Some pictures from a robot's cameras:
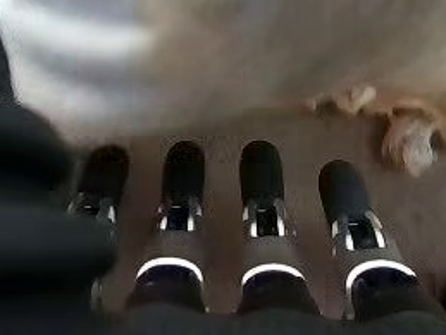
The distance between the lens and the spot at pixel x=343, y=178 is 6 inches.
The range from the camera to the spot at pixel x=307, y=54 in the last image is 5 inches.
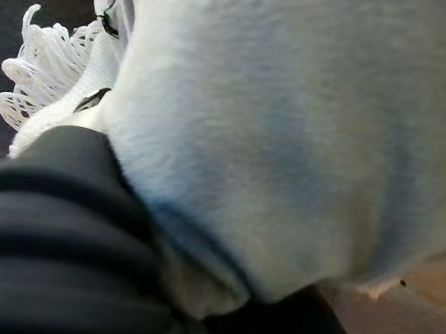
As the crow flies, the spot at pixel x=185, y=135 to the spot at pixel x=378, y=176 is 2 inches.
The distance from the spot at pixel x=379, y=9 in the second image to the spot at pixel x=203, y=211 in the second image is 2 inches.
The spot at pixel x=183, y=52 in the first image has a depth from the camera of 5 inches.
